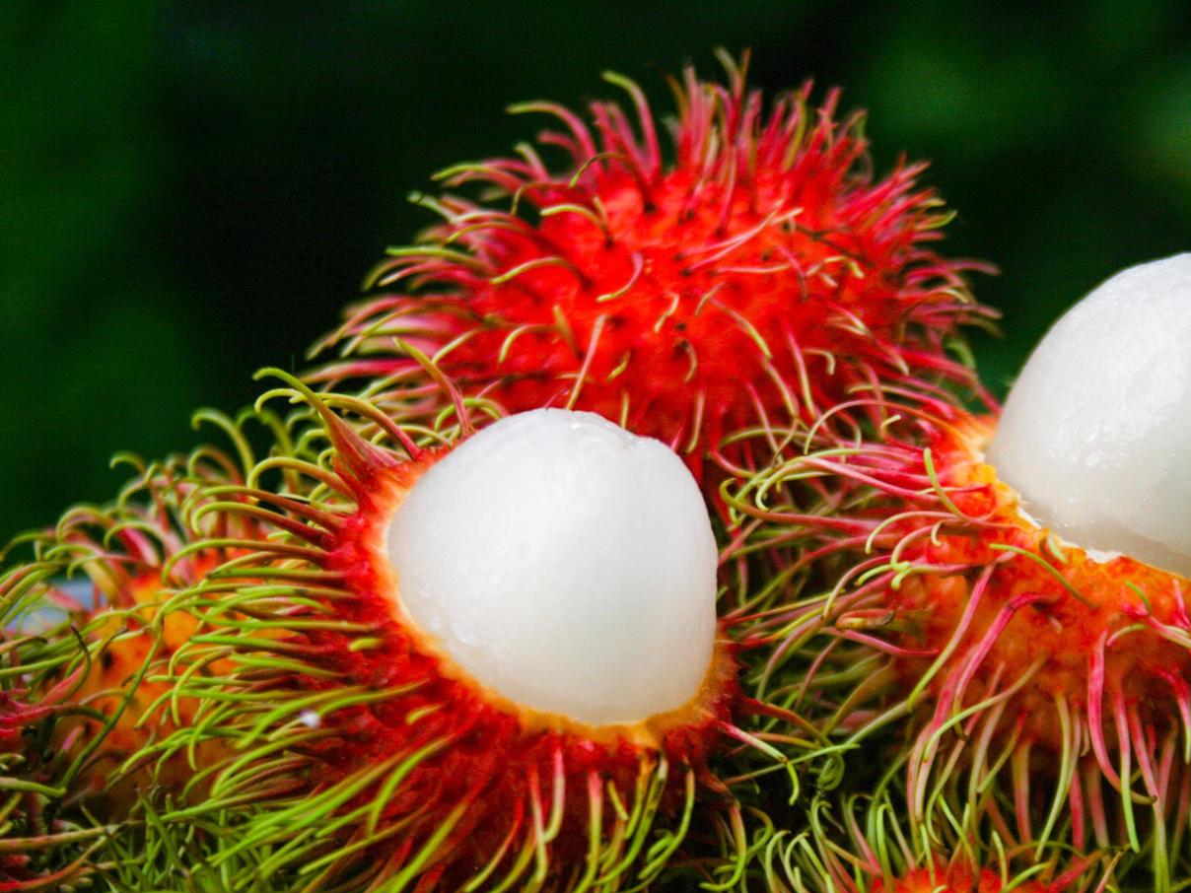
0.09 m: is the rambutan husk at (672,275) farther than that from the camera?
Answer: Yes
